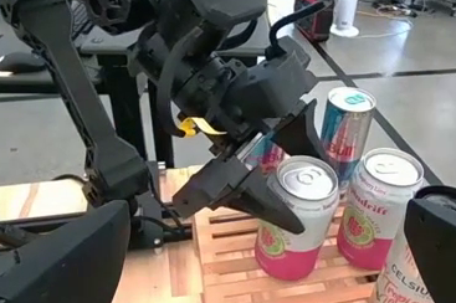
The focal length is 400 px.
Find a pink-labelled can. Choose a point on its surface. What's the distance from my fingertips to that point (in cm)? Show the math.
Where the fingertips would meet: at (272, 213), depth ≈ 10.9 cm
Pink-labelled can: at (302, 181), depth ≈ 35.3 cm
Forward = object depth - fingertip depth = 35.3 - 10.9 = 24.4 cm
Right of the fingertips ≈ 5.0 cm
Down from the fingertips ≈ 1.4 cm
Total distance = √(forward² + right² + down²) = √(24.4² + 5.0² + 1.4²) = 24.9 cm
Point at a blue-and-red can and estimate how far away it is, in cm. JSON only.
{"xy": [352, 103], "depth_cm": 44.4}
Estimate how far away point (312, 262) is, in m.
0.392
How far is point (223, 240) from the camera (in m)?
0.456
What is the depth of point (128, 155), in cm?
59.5
